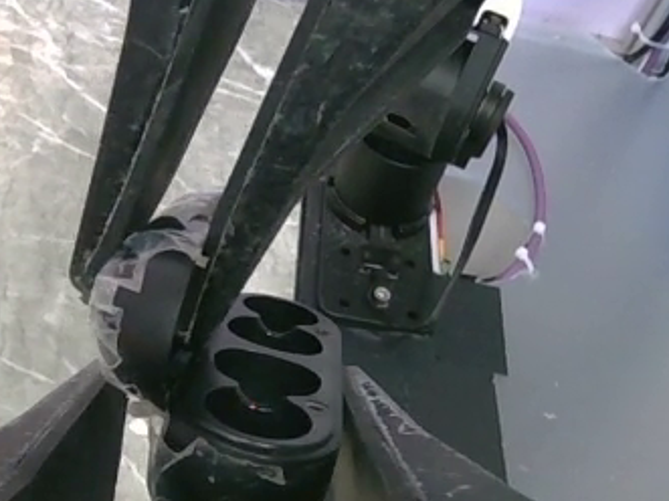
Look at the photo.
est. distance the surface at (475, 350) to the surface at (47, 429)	38.2 cm
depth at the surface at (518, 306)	49.6 cm
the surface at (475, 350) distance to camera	46.4 cm
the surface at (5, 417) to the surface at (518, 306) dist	30.4 cm
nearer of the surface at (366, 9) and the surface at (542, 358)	The surface at (366, 9)
